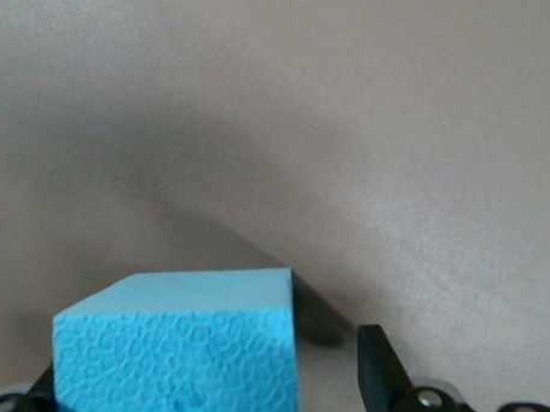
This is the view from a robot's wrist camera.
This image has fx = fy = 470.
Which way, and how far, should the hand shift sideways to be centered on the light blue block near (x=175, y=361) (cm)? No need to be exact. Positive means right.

-1

